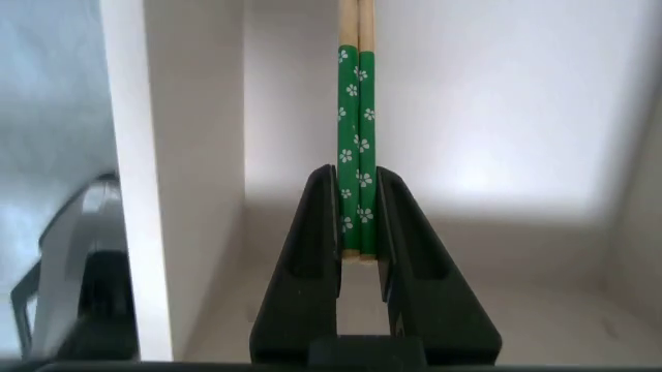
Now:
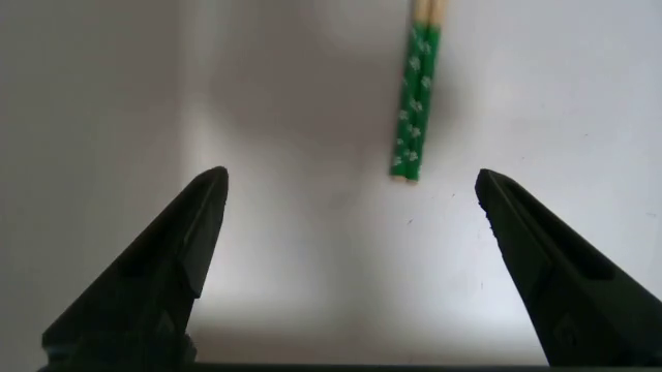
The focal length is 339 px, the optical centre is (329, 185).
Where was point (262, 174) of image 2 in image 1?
[283, 99]
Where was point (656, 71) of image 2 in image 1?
[541, 17]
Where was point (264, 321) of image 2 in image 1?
[287, 208]
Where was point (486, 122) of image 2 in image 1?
[434, 56]
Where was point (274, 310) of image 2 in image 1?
[294, 199]
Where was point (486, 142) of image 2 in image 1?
[434, 70]
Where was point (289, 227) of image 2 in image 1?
[302, 137]
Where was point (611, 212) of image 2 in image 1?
[520, 115]
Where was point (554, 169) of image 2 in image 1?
[481, 87]
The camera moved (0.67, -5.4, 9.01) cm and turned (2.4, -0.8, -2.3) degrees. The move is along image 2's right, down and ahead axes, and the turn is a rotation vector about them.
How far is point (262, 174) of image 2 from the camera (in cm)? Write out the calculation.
Same point in image 1: (283, 99)
Lens distortion: small
Corrected for the turn = (283, 99) rotated by (-2.4, 0.8, 2.3) degrees = (291, 112)
Shift in y = 112 - 174 = -62 px
Pixels from centre = 112 - 185 = -73 px
Depth = (focal length · move down - pixels from centre · move ahead) / shift = (339 · (-5.4) - (-73) · 9.01) / (-62) = (-1830.6 - (-657.73)) / (-62) = -1172.87 / (-62) = 18.9 cm
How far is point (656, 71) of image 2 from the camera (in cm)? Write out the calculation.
Same point in image 1: (541, 17)
Lens distortion: small
Corrected for the turn = (541, 17) rotated by (-2.4, 0.8, 2.3) degrees = (550, 42)
Shift in x = 550 - 656 = -106 px
Pixels from centre = 550 - 329 = 221 px
Depth = (focal length · move right - pixels from centre · move ahead) / shift = (339 · 0.67 - 221 · 9.01) / (-106) = (227.13 - 1991.21) / (-106) = -1764.08 / (-106) = 16.6 cm
